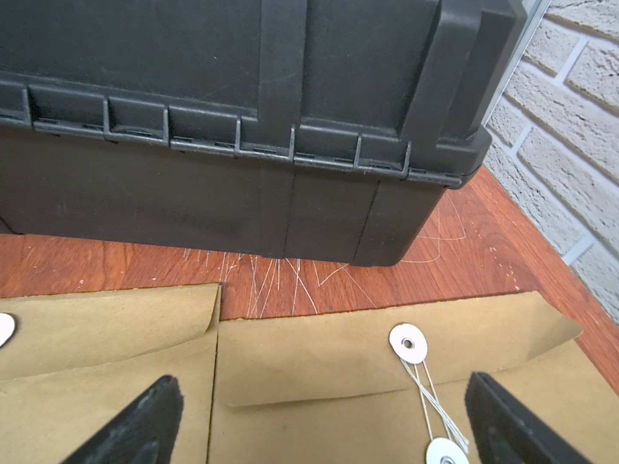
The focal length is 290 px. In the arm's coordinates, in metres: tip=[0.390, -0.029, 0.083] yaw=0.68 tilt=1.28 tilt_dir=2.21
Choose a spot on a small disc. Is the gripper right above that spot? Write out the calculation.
Small disc: pixel (407, 340)
Where the gripper would land: (306, 443)
Gap right in the image: about 0.066 m
Gap up in the image: about 0.057 m
Image right, in the arm's axes = (cos(yaw), sin(yaw)) = (cos(0.68), sin(0.68)) = (0.778, 0.629)
Image up, in the arm's axes = (-sin(yaw), cos(yaw)) = (-0.629, 0.778)
Move = gap right * image right + gap up * image up = 0.066 * (0.778, 0.629) + 0.057 * (-0.629, 0.778) = (0.015, 0.086) m
Goal = tip + move = (0.390, -0.029) + (0.015, 0.086) = (0.405, 0.057) m
Length of the move = sqrt(0.015^2 + 0.086^2) = 0.087 m
Lined up (within 0.02 m)? 0.087 >= 0.02, so no
